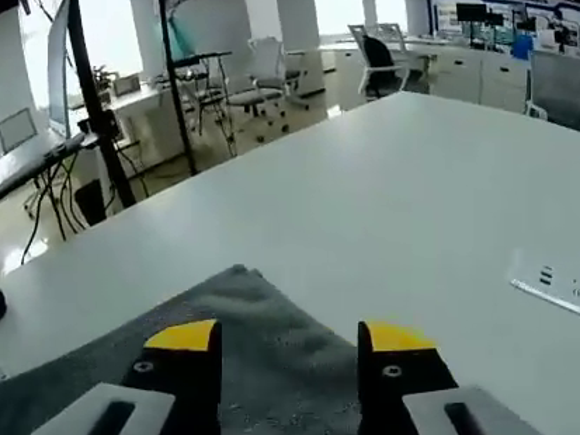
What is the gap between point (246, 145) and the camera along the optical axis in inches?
108.22

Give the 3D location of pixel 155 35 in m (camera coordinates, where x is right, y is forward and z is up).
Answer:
(-2.054, 3.570, 2.738)

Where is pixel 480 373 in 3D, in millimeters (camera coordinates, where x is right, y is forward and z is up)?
(131, 153, -111)

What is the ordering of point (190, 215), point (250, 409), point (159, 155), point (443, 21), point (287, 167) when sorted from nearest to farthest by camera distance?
point (250, 409)
point (190, 215)
point (287, 167)
point (159, 155)
point (443, 21)

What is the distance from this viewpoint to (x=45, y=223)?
2049 mm

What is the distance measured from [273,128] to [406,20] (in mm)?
5071

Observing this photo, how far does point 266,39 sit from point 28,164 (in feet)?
10.052

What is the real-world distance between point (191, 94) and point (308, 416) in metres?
2.074

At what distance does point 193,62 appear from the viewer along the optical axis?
137.1cm

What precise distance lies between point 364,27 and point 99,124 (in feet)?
7.282

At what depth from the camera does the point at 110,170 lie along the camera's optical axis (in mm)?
557

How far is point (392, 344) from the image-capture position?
9.2 centimetres

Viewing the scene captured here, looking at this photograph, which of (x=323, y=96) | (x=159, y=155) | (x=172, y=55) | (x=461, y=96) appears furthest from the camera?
(x=323, y=96)

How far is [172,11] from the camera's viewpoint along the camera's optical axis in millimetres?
1250

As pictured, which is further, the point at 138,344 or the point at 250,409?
the point at 138,344

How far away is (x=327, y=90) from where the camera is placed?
409.3cm

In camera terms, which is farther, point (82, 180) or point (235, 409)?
point (82, 180)

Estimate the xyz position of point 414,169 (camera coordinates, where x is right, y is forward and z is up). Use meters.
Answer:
(0.179, 0.396, 0.067)

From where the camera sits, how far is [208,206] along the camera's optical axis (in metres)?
0.381

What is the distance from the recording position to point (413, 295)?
0.734 ft

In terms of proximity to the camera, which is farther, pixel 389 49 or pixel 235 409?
pixel 389 49

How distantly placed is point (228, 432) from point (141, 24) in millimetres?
4946
